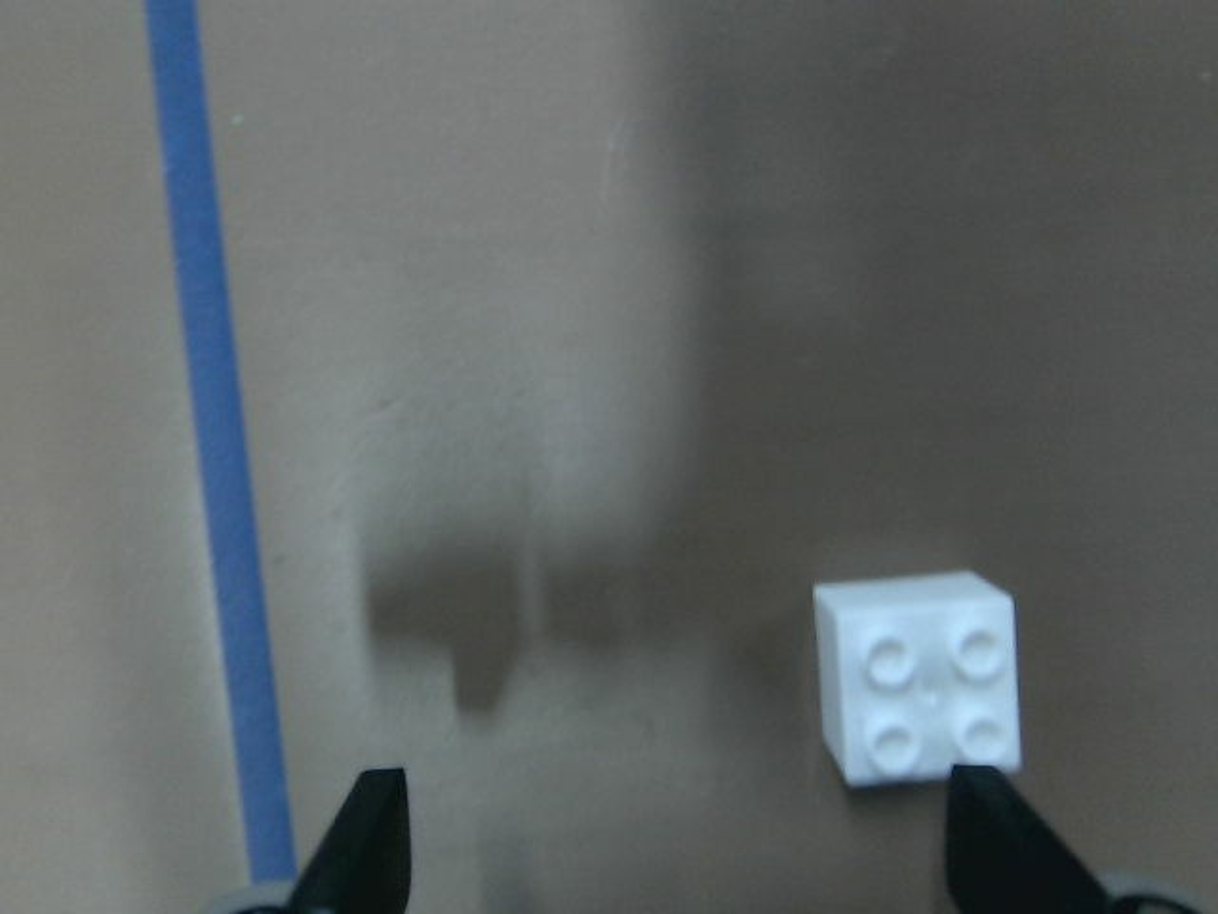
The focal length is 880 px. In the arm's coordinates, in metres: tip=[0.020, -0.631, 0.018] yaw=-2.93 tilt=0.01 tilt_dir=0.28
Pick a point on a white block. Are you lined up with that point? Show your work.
White block: pixel (920, 676)
Going straight down, the gripper lands at: (674, 720)
Error right in the image ≈ 0.045 m
Error up in the image ≈ 0.016 m
Image right, in the arm's axes = (cos(yaw), sin(yaw)) = (cos(-2.93), sin(-2.93)) = (-0.978, -0.210)
Image up, in the arm's axes = (-sin(yaw), cos(yaw)) = (0.210, -0.978)
Move = error right × image right + error up × image up = 0.045 × (-0.978, -0.210) + 0.016 × (0.210, -0.978) = (-0.041, -0.025) m
Target = tip + move = (0.020, -0.631) + (-0.041, -0.025) = (-0.021, -0.656) m
Distance to move = √((-0.041)² + (-0.025)²) = 0.048 m
Lined up (within 0.02 m)? 0.048 ≥ 0.02, so no
